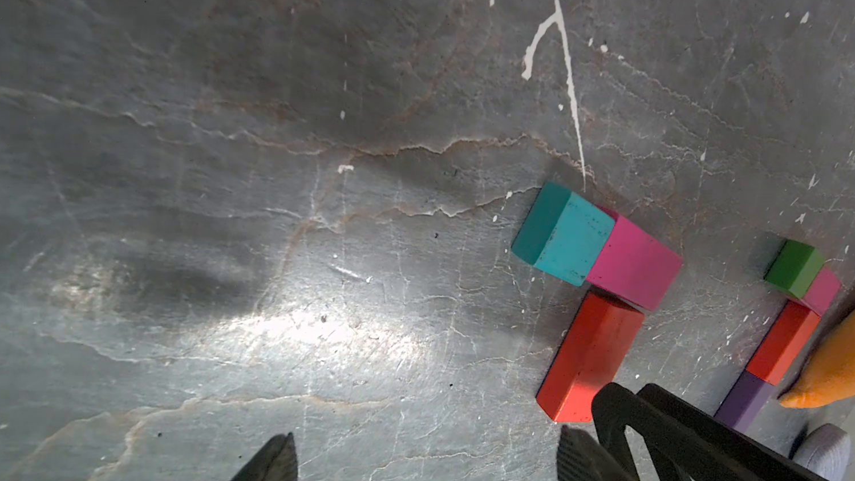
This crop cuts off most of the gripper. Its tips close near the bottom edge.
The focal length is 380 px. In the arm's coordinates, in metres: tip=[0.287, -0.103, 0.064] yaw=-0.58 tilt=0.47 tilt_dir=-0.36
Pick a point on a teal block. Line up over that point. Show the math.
Teal block: pixel (564, 232)
Where the gripper would land: (364, 345)
Error right in the image ≈ 0.072 m
Error up in the image ≈ 0.034 m
Image right, in the arm's axes = (cos(yaw), sin(yaw)) = (cos(-0.58), sin(-0.58)) = (0.836, -0.548)
Image up, in the arm's axes = (-sin(yaw), cos(yaw)) = (0.548, 0.836)
Move = error right * image right + error up * image up = 0.072 * (0.836, -0.548) + 0.034 * (0.548, 0.836) = (0.079, -0.011) m
Target = tip + move = (0.287, -0.103) + (0.079, -0.011) = (0.366, -0.114) m
Length of the move = sqrt(0.079^2 + (-0.011)^2) = 0.080 m
Lined up before the move (within 0.02 m)? 0.080 >= 0.02, so no
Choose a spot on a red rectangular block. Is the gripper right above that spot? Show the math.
Red rectangular block: pixel (606, 324)
Where the gripper would land: (364, 345)
Error right in the image ≈ 0.106 m
Error up in the image ≈ -0.013 m (measured in the arm's xy plane; from this camera angle, the point appears above the landing spot)
Image right, in the arm's axes = (cos(yaw), sin(yaw)) = (cos(-0.58), sin(-0.58)) = (0.836, -0.548)
Image up, in the arm's axes = (-sin(yaw), cos(yaw)) = (0.548, 0.836)
Move = error right * image right + error up * image up = 0.106 * (0.836, -0.548) + (-0.013) * (0.548, 0.836) = (0.081, -0.069) m
Target = tip + move = (0.287, -0.103) + (0.081, -0.069) = (0.368, -0.172) m
Length of the move = sqrt(0.081^2 + (-0.069)^2) = 0.106 m
Lined up (within 0.02 m)? 0.106 >= 0.02, so no
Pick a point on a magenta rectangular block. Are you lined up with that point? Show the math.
Magenta rectangular block: pixel (826, 284)
Where the gripper would land: (364, 345)
Error right in the image ≈ 0.335 m
Error up in the image ≈ -0.045 m (measured in the arm's xy plane; from this camera angle, the point appears above the landing spot)
Image right, in the arm's axes = (cos(yaw), sin(yaw)) = (cos(-0.58), sin(-0.58)) = (0.836, -0.548)
Image up, in the arm's axes = (-sin(yaw), cos(yaw)) = (0.548, 0.836)
Move = error right * image right + error up * image up = 0.335 * (0.836, -0.548) + (-0.045) * (0.548, 0.836) = (0.255, -0.221) m
Target = tip + move = (0.287, -0.103) + (0.255, -0.221) = (0.542, -0.324) m
Length of the move = sqrt(0.255^2 + (-0.221)^2) = 0.337 m
Lined up (within 0.02 m)? 0.337 >= 0.02, so no
